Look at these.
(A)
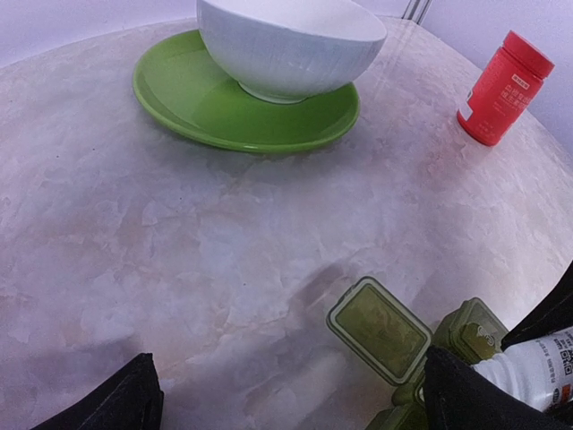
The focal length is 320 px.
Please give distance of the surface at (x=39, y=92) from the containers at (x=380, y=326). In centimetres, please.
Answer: 25.5 cm
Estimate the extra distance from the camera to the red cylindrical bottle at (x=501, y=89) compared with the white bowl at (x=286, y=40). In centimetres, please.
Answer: 8.3 cm
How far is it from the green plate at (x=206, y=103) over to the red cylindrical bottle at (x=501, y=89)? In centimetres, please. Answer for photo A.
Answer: 24.1 cm
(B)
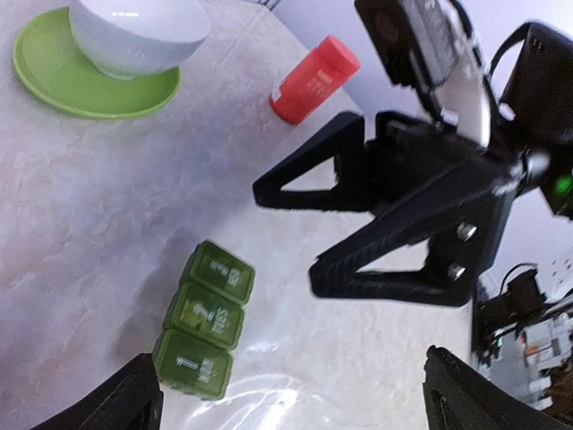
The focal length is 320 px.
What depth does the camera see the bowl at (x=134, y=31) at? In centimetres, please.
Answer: 16.2 cm
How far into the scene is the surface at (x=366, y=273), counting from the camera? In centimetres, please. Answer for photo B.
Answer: 12.0 cm
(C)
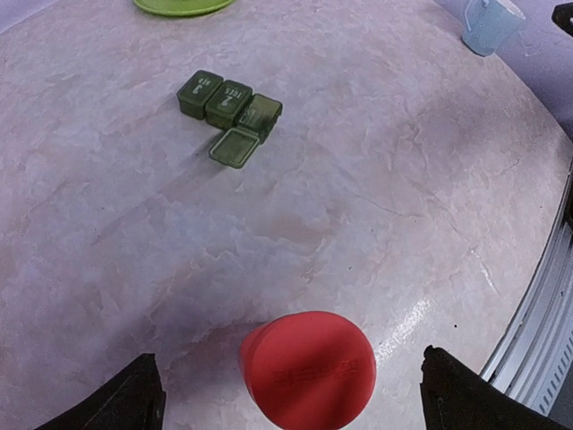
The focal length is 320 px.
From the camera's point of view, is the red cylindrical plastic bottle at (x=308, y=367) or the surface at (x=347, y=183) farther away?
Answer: the surface at (x=347, y=183)
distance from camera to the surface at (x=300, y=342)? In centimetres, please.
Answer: 11.4 cm
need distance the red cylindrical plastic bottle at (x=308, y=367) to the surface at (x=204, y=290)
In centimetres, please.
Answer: 12.5 cm
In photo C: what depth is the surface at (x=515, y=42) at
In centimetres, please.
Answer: 45.8 cm
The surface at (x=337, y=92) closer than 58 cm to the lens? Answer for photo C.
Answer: yes
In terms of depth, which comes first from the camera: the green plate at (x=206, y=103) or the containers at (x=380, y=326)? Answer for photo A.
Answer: the containers
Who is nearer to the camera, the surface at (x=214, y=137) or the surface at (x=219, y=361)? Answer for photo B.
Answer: the surface at (x=219, y=361)
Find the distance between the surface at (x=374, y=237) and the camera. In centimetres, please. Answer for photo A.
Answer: 16.0 cm
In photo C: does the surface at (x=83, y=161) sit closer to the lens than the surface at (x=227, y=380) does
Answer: no
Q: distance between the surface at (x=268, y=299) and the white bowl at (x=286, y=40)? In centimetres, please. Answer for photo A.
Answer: 11.7 cm
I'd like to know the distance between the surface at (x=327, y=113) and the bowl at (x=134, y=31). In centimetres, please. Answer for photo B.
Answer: 33.9 cm
